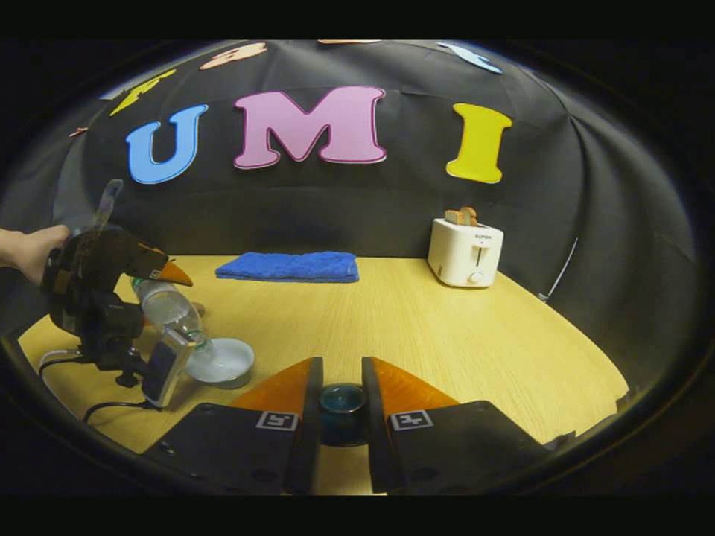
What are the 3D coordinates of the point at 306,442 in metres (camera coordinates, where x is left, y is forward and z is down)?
(0.015, 0.057, 0.065)

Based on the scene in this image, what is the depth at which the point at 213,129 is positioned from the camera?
48.4 cm

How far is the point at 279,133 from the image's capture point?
0.509 m

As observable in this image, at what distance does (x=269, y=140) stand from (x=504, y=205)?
2.236ft

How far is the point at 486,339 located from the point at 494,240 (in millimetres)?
224

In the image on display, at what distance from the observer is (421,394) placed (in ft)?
0.297

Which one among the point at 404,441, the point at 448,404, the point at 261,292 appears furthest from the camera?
the point at 261,292

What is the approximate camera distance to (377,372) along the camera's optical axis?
0.391 ft

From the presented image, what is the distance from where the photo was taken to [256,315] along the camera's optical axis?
15.17 inches

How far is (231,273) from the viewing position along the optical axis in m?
0.542

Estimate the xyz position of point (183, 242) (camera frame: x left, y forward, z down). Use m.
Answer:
(0.585, 0.647, -0.104)

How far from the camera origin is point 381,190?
586 mm

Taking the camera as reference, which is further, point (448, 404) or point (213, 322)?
point (213, 322)

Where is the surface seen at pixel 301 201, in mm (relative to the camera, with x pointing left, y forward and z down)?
(148, 603, -204)

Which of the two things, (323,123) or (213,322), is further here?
(323,123)

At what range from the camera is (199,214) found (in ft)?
1.995

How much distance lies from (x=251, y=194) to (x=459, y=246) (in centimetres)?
55.0

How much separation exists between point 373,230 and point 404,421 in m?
0.607

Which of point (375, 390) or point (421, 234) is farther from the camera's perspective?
point (421, 234)

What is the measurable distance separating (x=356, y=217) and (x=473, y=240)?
1.044 feet

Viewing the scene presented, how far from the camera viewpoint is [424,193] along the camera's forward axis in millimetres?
585

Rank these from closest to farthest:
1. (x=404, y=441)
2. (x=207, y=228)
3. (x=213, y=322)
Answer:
(x=404, y=441) → (x=213, y=322) → (x=207, y=228)

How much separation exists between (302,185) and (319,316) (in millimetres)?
398
